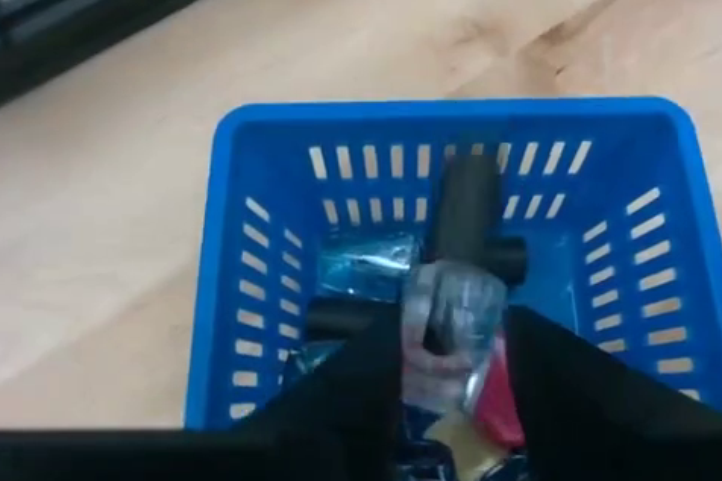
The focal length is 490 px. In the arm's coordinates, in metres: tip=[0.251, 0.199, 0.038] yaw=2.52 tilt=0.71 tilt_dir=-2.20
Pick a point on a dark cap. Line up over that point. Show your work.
Dark cap: at (507, 260)
Where the gripper would land: (459, 324)
Offset right in the image ~ 0.013 m
Offset up in the image ~ 0.018 m
Image right, in the arm's axes = (cos(yaw), sin(yaw)) = (cos(2.52), sin(2.52)) = (-0.813, 0.582)
Image up, in the arm's axes = (-sin(yaw), cos(yaw)) = (-0.582, -0.813)
Move = offset right * image right + offset up * image up = 0.013 * (-0.813, 0.582) + 0.018 * (-0.582, -0.813) = (-0.021, -0.007) m
Goal = tip + move = (0.251, 0.199) + (-0.021, -0.007) = (0.230, 0.192) m
Length of the move = sqrt((-0.021)**2 + (-0.007)**2) = 0.022 m
Lined up before moving (within 0.02 m)? 0.022 >= 0.02, so no
